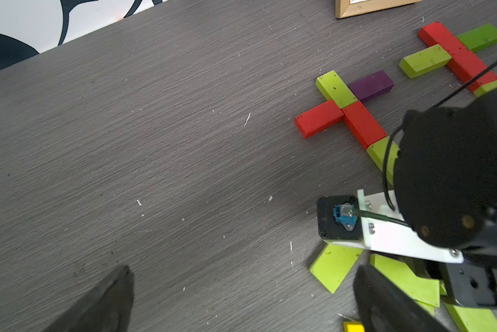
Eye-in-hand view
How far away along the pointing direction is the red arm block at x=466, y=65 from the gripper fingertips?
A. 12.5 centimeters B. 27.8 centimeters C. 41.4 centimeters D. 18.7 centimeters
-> B
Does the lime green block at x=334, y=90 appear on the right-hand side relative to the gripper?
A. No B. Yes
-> B
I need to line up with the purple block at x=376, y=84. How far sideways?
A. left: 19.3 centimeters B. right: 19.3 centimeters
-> B
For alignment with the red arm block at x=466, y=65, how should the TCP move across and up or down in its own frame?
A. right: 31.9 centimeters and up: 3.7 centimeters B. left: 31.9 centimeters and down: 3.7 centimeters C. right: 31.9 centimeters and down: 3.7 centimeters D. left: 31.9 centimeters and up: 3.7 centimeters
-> A
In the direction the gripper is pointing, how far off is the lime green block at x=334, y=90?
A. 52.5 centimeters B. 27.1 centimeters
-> B
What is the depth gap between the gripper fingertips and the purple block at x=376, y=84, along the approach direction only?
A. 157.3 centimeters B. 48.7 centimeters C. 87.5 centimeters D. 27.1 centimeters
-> D
